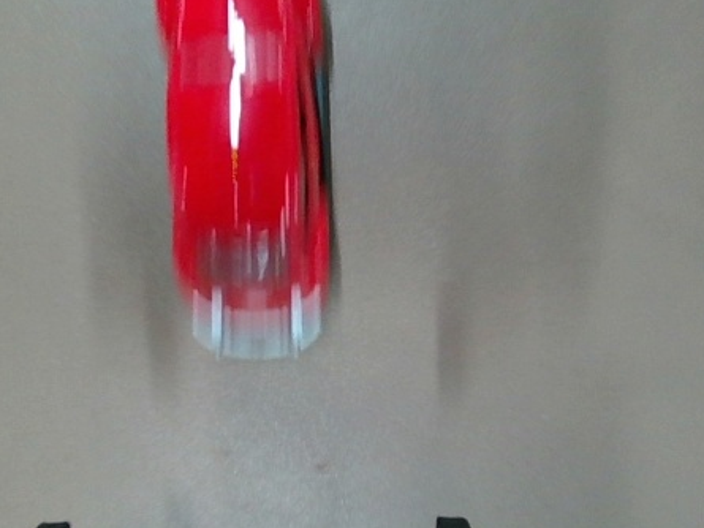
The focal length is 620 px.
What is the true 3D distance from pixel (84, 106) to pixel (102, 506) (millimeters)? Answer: Roughly 132mm.
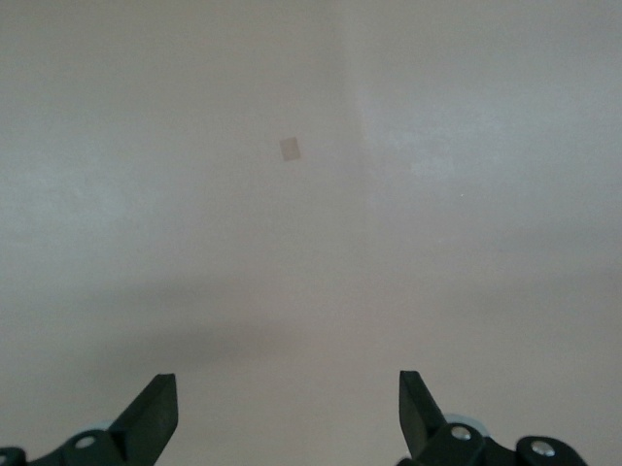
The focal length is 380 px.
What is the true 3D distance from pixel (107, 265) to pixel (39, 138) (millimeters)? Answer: Roughly 192mm.
